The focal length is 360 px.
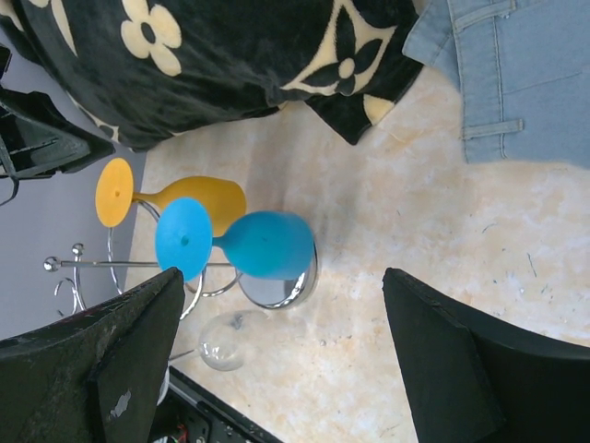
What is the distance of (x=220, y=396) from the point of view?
0.605 meters

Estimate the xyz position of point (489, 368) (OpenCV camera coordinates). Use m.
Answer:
(0.039, 0.029, 0.072)

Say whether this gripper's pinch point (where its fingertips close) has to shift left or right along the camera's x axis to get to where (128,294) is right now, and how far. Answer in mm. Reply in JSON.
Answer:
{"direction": "left", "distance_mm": 46}

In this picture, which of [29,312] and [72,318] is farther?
[29,312]

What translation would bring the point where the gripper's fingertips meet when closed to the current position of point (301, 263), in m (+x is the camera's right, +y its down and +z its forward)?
(0.012, 0.025, 0.273)

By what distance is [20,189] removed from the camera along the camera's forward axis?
0.666 metres

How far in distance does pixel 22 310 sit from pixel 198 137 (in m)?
0.489

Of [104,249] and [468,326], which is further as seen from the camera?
[104,249]

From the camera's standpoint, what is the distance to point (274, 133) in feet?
1.899

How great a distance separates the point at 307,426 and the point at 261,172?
386 mm

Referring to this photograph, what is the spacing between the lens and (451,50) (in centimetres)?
40.7

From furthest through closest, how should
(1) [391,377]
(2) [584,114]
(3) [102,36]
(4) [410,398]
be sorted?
1. (3) [102,36]
2. (1) [391,377]
3. (2) [584,114]
4. (4) [410,398]

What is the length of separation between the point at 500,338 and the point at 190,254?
0.272 metres

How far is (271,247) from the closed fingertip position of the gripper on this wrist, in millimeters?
230

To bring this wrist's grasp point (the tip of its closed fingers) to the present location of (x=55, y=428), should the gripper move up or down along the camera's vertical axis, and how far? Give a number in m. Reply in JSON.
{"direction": "down", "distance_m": 0.018}

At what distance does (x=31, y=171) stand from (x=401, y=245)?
424mm

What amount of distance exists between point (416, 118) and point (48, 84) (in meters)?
0.665

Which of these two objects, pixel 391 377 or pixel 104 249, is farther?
pixel 104 249

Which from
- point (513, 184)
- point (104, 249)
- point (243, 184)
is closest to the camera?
point (513, 184)

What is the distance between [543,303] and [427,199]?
0.160m

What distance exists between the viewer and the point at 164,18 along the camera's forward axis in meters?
0.415

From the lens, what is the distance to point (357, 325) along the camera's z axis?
1.553 feet

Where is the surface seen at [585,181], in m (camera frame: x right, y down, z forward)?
(0.282, -0.042, 0.346)

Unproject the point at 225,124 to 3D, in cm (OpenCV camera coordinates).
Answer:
(-12.4, -18.0, 64.6)

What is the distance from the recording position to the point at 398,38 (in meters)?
0.426

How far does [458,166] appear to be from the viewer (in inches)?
16.33

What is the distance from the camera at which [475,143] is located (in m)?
0.385
